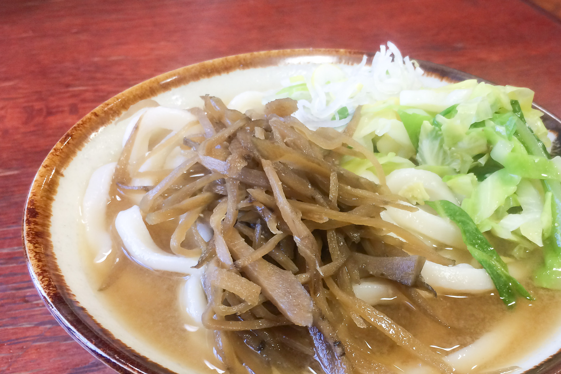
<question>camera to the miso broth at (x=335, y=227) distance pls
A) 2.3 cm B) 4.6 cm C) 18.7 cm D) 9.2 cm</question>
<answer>C) 18.7 cm</answer>
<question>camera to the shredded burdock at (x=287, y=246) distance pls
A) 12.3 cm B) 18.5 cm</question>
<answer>B) 18.5 cm</answer>
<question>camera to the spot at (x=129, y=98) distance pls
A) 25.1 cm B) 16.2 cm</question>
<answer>A) 25.1 cm</answer>
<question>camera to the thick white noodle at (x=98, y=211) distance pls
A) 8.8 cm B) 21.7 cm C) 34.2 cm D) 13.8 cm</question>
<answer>B) 21.7 cm</answer>
